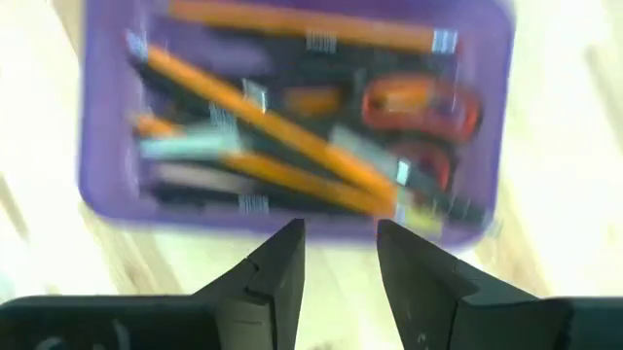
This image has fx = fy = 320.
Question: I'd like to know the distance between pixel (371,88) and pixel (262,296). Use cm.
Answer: 14.9 cm.

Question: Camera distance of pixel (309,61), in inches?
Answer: 7.1 in.

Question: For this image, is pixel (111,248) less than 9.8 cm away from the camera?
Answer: No.

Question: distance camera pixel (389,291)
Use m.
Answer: 0.093 m.

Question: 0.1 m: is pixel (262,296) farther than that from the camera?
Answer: No.

